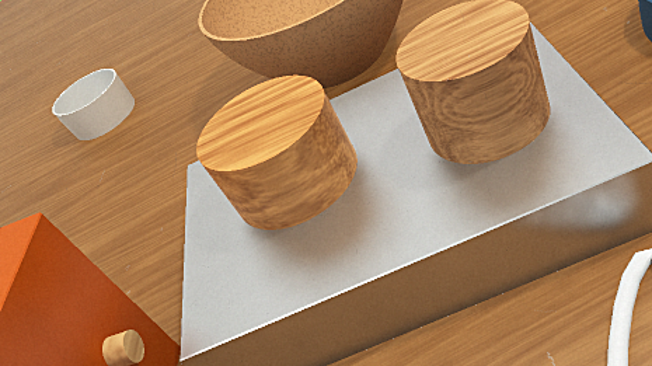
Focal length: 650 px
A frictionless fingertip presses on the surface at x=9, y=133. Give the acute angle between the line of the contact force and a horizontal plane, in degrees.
90°

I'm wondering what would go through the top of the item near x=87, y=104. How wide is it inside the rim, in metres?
0.048 m

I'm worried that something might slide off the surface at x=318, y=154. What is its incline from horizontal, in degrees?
90°

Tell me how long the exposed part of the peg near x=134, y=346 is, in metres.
0.009 m

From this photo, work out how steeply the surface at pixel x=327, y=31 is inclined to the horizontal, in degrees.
74°

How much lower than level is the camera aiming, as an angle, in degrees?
37°

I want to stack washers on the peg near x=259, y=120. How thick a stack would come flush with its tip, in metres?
0.033 m

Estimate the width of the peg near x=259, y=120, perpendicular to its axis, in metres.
0.055 m

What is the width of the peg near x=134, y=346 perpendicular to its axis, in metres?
0.012 m

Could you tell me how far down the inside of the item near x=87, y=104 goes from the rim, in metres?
0.021 m

